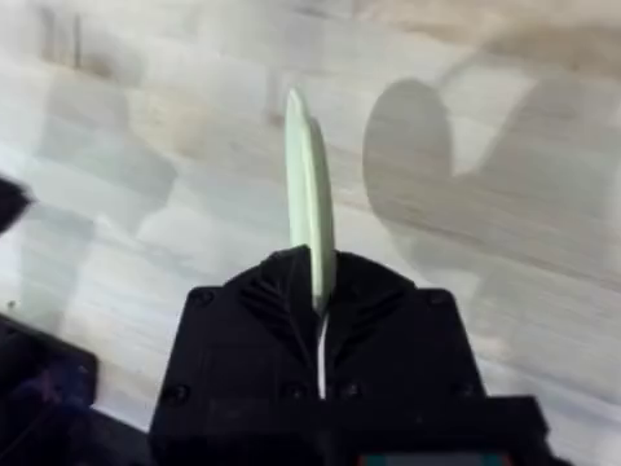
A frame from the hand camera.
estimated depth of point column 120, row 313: 0.493 metres
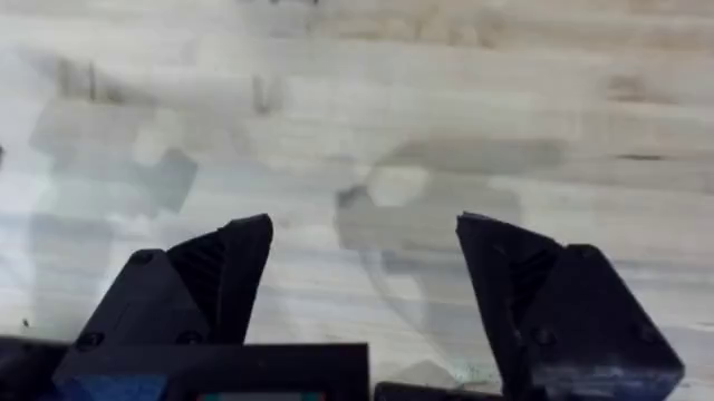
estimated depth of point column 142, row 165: 0.464 metres
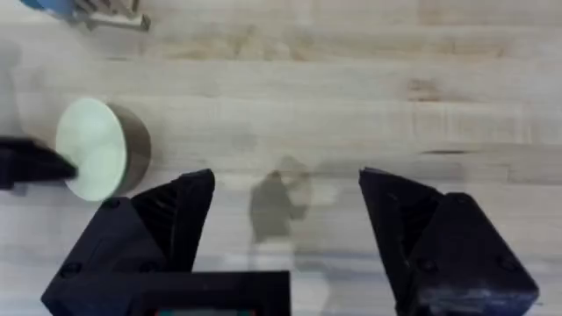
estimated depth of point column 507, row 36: 0.375 metres
